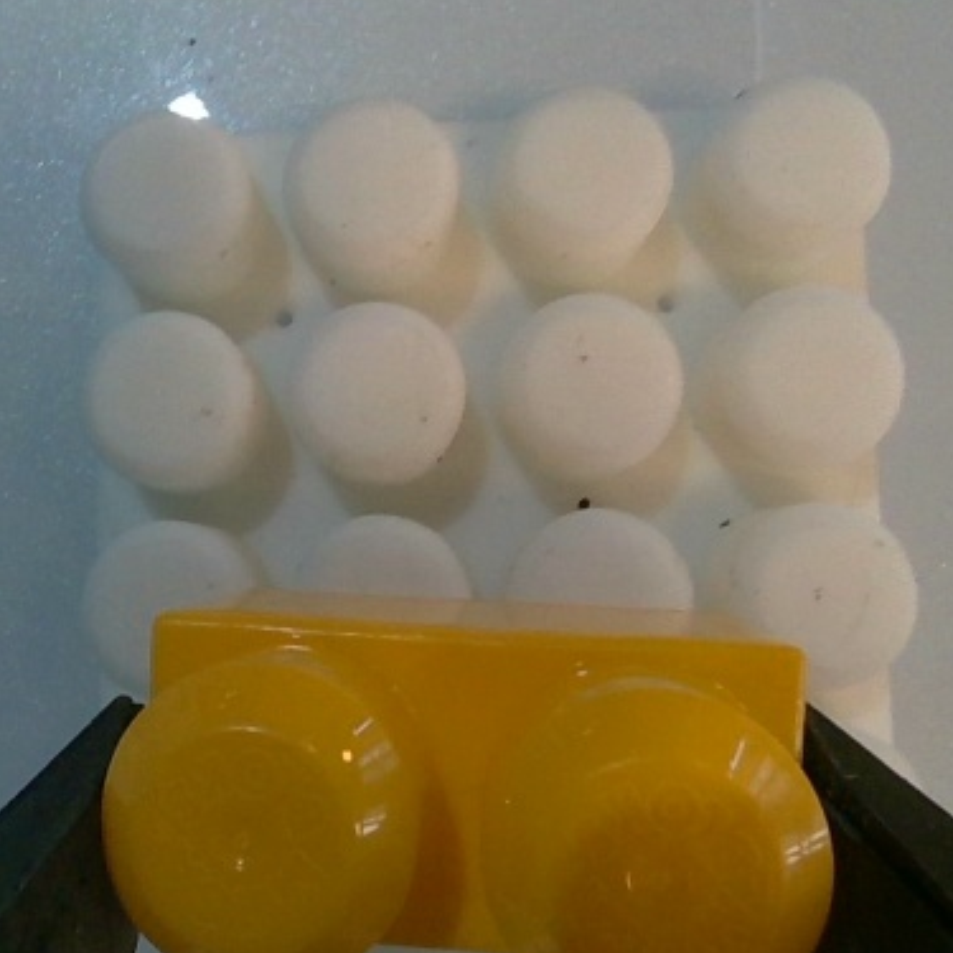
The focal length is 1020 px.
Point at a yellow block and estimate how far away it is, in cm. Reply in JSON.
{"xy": [570, 791], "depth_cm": 7.4}
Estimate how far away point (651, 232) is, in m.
0.15
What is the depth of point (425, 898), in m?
0.09
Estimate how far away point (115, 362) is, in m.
0.15
